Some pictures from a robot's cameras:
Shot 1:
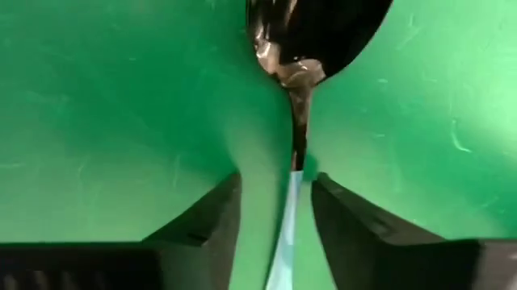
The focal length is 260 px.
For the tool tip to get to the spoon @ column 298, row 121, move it 0.4 cm to the right, 3.0 cm up and 0.6 cm back.
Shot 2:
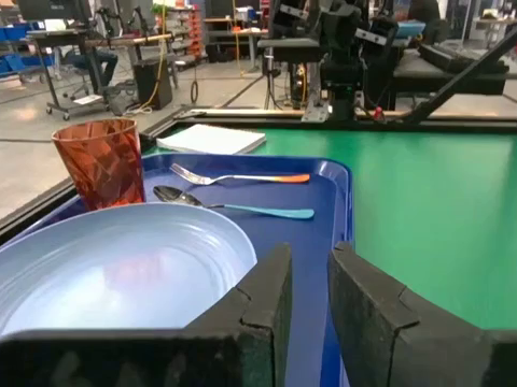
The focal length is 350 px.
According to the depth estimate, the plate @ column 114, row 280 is 33.7 cm from the camera.
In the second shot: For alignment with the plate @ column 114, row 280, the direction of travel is left.
